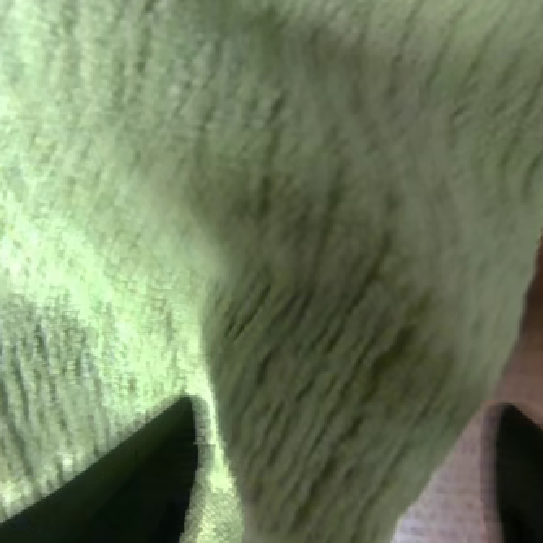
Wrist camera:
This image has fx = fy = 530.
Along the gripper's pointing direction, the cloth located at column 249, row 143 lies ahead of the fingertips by 0.05 meters.
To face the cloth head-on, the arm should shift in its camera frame up.
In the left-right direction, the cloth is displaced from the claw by 0.02 meters to the left.
